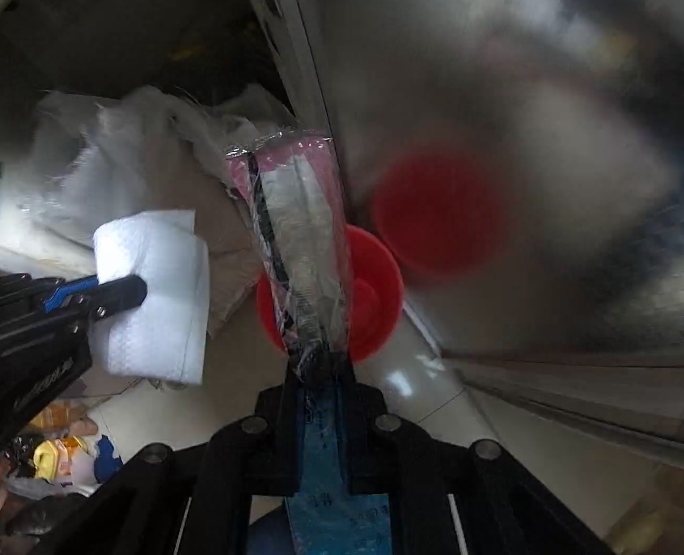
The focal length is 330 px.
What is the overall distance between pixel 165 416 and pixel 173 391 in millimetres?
81

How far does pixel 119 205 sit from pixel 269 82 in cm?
29.3

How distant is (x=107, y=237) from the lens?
0.150 m

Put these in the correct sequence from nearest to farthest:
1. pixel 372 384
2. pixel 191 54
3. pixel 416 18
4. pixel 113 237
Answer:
pixel 416 18 < pixel 113 237 < pixel 191 54 < pixel 372 384

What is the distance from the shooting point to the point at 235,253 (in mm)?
588

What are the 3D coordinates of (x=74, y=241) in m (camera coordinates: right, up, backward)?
(-0.309, 0.043, -0.280)

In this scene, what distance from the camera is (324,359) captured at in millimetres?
102

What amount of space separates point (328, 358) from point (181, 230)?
0.119 m

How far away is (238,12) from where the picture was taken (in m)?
0.284

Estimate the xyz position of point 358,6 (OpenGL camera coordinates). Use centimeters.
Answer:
(1.2, 14.3, -12.6)

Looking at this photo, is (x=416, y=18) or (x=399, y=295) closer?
(x=416, y=18)

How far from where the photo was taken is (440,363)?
0.658 meters

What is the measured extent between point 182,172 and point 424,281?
1.181 ft

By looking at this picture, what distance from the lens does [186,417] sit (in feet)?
2.313

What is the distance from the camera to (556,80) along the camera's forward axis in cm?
7.3

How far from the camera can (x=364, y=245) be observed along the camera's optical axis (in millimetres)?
498

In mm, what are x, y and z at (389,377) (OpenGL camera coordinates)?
(103, -212, -663)

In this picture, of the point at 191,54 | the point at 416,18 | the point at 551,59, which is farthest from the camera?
the point at 191,54

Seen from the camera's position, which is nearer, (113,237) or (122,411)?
(113,237)

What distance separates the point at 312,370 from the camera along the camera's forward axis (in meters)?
0.100

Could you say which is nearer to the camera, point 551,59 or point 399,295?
point 551,59

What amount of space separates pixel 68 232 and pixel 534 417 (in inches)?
22.92

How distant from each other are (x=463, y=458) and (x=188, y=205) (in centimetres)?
45.6
